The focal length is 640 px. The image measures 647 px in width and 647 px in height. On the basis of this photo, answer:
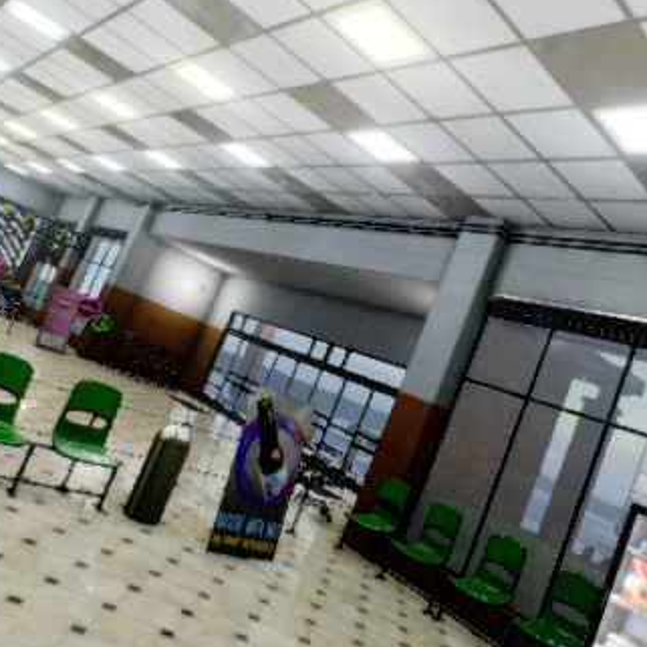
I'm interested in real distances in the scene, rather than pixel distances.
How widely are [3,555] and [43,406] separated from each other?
5.86 metres

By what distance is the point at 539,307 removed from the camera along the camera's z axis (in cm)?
809

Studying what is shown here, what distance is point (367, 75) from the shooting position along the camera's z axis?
21.5 feet

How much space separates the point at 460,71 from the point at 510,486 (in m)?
7.10

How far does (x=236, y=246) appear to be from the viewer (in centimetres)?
1485

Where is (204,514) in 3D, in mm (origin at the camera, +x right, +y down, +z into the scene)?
(-1368, 2230, 7671)

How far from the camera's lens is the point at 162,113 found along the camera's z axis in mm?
10700

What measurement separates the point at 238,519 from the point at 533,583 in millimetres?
3429

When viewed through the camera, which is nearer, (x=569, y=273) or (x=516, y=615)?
(x=516, y=615)

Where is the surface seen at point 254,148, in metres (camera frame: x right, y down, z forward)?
(-1.08, -2.84, 10.45)

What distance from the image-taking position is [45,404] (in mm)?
10374

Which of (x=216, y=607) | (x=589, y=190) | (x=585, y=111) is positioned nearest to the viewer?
(x=216, y=607)

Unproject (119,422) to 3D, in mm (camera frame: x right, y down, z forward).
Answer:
(-3460, 1683, 11319)

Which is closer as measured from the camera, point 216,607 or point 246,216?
point 216,607

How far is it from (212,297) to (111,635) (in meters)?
17.2

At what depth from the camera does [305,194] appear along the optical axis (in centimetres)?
1193

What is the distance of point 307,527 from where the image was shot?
9071 millimetres

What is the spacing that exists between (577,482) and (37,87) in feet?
41.3

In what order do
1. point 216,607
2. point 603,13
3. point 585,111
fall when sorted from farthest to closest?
1. point 585,111
2. point 216,607
3. point 603,13

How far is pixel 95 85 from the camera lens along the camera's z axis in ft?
35.1

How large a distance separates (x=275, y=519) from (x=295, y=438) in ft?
2.83

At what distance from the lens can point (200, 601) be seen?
5.19 m

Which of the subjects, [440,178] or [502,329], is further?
[502,329]
